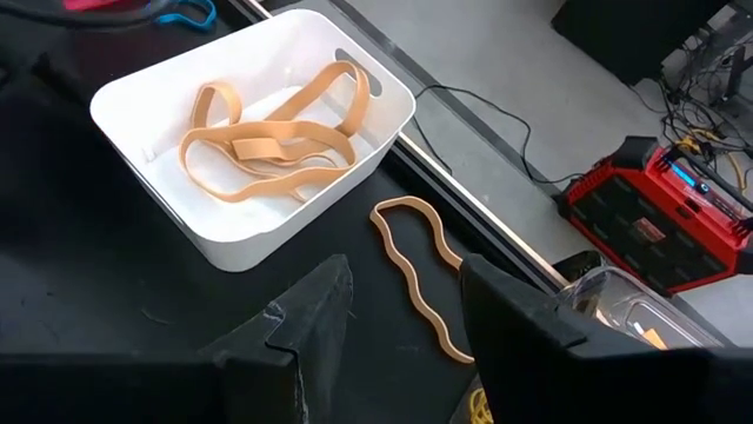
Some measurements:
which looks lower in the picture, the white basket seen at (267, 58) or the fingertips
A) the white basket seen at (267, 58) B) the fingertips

B

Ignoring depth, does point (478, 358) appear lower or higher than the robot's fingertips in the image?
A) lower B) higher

A

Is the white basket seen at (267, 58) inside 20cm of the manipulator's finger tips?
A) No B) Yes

A

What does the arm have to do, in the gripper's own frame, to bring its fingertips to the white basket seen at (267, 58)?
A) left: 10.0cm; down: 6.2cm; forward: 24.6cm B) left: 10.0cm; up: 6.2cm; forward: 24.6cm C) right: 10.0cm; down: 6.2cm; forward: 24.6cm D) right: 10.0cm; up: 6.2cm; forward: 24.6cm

B

